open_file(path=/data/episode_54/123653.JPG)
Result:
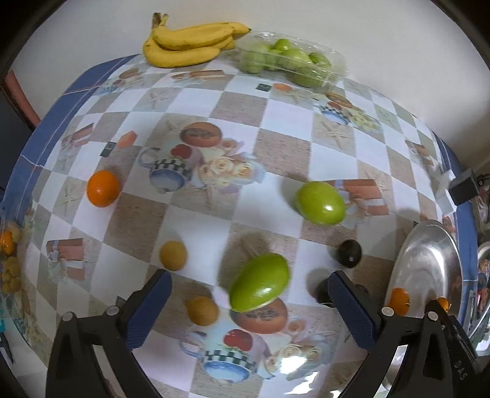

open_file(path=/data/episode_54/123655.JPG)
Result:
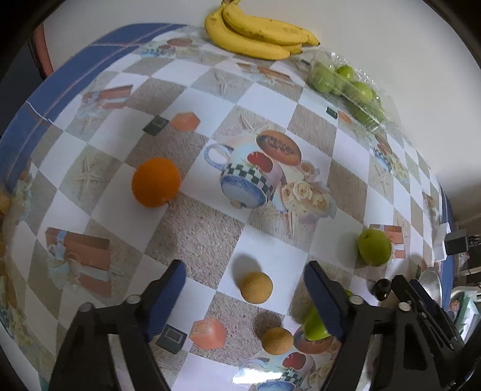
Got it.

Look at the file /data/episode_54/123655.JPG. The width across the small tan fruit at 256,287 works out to 2.5 cm.
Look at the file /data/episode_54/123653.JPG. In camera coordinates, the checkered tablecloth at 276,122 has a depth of 21.6 cm.
